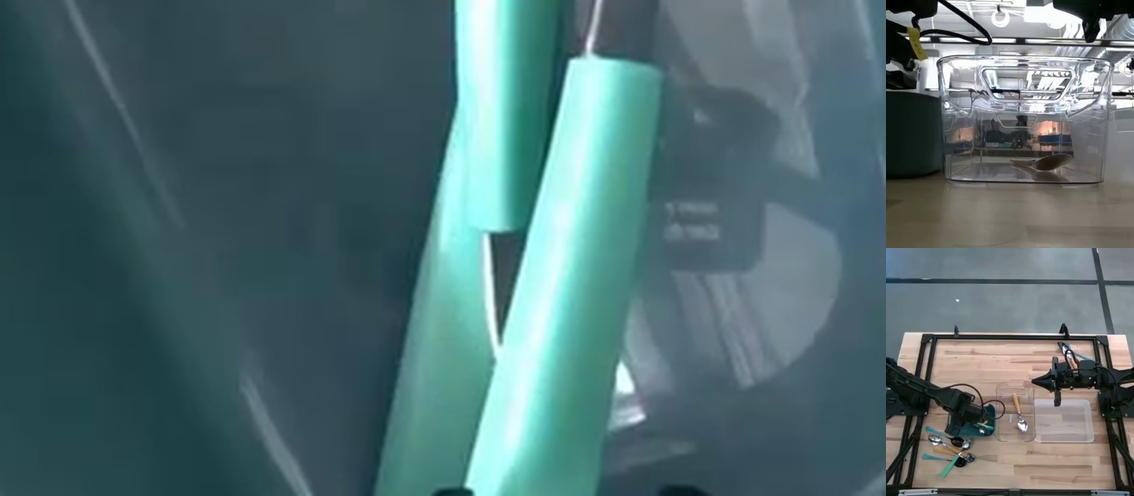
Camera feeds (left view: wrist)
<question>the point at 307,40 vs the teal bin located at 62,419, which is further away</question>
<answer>The more distant is the point at 307,40.</answer>
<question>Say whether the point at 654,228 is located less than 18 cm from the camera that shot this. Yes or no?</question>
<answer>Yes.</answer>
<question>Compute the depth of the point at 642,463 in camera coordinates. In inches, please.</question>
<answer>Roughly 5.9 in.</answer>
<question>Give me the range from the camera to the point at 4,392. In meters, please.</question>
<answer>Around 0.110 m.</answer>
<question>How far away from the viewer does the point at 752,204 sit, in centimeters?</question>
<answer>Somewhere near 14.5 cm.</answer>
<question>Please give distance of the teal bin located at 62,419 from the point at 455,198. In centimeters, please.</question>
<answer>roughly 5.5 cm</answer>
